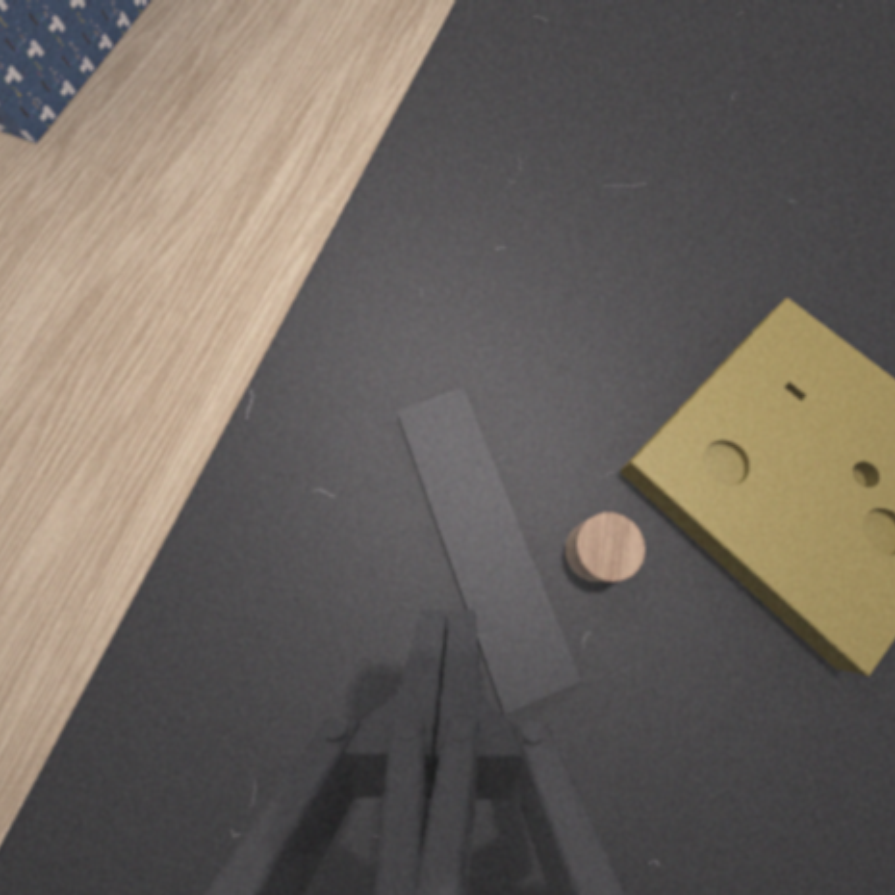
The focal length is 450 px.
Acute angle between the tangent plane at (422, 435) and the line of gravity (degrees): 90
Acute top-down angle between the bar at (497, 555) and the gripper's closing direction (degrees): 68
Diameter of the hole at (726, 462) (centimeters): 2
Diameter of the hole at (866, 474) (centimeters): 1
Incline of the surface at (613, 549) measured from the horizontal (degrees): 0
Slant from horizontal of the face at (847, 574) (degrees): 0
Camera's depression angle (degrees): 73
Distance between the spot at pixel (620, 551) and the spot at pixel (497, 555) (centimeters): 5
